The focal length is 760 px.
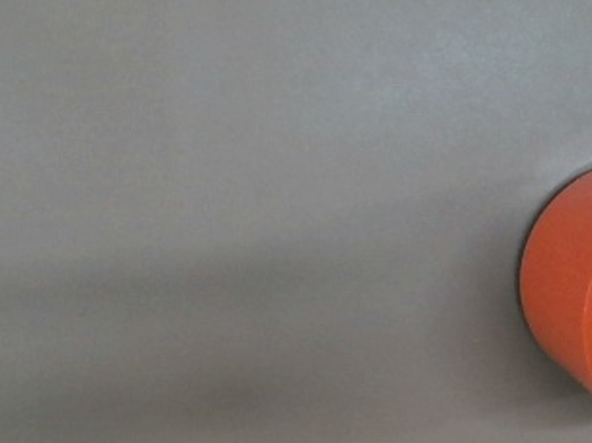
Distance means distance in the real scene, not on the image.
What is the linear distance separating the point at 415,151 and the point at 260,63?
0.14 meters

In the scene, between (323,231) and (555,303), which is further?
(323,231)

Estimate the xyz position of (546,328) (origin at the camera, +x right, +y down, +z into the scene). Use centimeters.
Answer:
(18.3, 7.9, 54.3)

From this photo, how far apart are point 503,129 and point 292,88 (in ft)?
0.55

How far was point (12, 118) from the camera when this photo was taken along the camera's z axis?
2.046 ft

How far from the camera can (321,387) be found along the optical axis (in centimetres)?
62.9

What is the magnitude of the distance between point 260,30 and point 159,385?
0.990 ft

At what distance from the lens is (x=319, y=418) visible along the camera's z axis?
0.63 m

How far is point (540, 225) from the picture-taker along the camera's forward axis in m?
0.58

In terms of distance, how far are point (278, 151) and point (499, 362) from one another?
0.25 m

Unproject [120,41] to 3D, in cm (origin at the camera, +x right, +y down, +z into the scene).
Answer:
(-13.7, -13.8, 61.2)

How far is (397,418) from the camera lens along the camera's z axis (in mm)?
627

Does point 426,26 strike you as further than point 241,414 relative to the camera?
No

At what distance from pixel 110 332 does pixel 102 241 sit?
7.8 centimetres

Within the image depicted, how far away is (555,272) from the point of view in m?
0.51

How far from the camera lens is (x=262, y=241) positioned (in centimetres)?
62.0

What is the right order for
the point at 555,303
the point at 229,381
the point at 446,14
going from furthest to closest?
the point at 229,381, the point at 446,14, the point at 555,303

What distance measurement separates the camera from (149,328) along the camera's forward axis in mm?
633

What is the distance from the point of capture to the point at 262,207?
618 millimetres

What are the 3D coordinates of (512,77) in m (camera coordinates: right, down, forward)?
(0.168, -0.111, 0.595)

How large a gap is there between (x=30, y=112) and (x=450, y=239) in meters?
0.35

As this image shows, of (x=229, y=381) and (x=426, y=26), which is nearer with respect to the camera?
(x=426, y=26)

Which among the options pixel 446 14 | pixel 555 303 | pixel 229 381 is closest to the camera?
pixel 555 303
